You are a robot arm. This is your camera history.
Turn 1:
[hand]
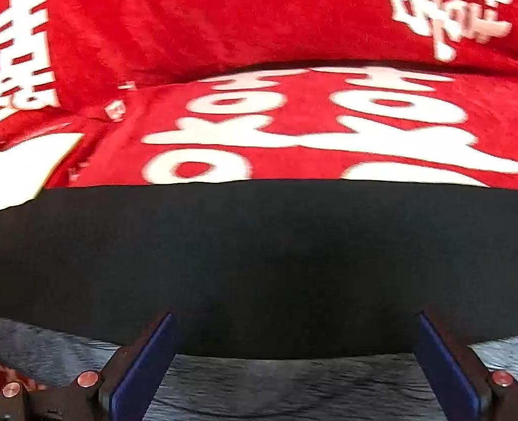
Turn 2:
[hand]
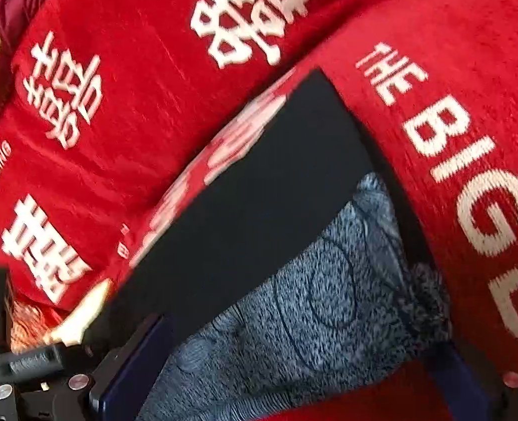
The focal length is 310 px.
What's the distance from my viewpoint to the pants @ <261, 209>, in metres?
0.167

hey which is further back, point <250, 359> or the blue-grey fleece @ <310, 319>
point <250, 359>

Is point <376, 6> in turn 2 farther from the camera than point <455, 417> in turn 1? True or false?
True.

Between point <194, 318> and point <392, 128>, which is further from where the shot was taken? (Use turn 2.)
point <194, 318>

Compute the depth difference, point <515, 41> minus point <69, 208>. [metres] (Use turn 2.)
-0.564

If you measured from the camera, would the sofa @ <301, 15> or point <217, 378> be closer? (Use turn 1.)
point <217, 378>

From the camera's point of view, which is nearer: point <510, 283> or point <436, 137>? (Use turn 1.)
point <510, 283>

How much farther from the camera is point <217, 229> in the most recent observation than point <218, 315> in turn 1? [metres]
0.030

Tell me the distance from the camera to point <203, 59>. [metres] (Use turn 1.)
0.445

